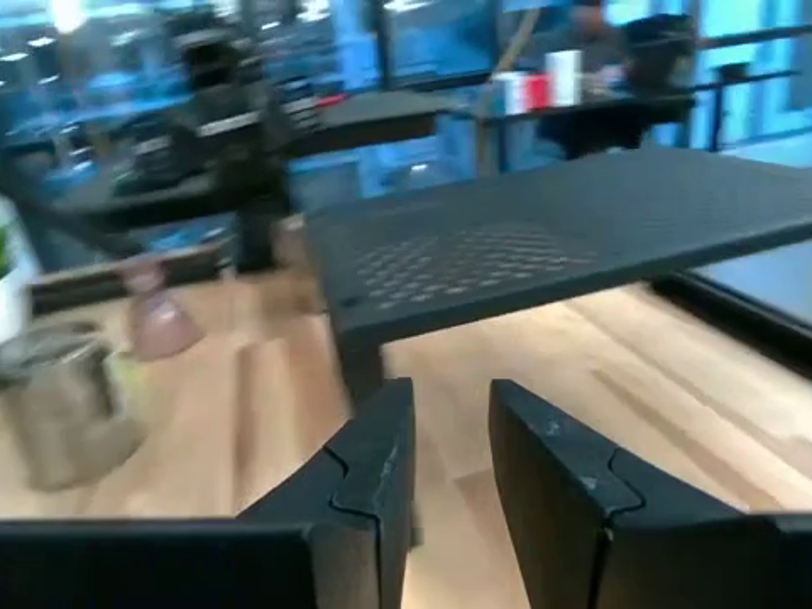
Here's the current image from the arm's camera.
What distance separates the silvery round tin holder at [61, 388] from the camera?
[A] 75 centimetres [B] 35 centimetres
[B] 35 centimetres

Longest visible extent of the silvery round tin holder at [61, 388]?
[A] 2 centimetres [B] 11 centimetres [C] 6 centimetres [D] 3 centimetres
[B] 11 centimetres

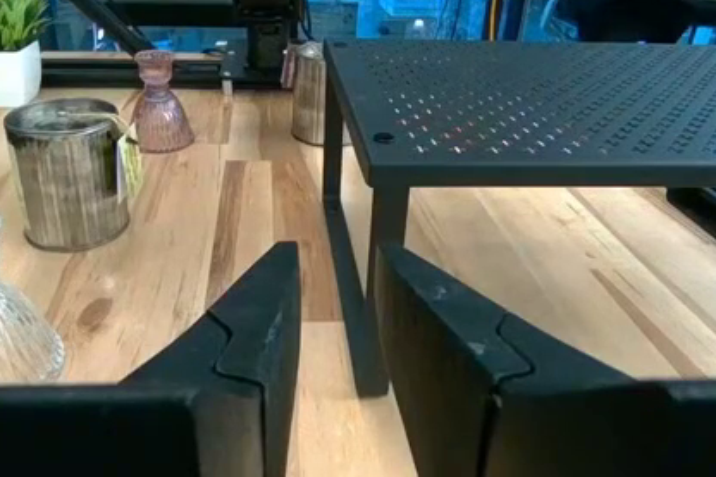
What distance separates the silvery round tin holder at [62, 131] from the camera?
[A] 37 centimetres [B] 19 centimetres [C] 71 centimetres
[A] 37 centimetres

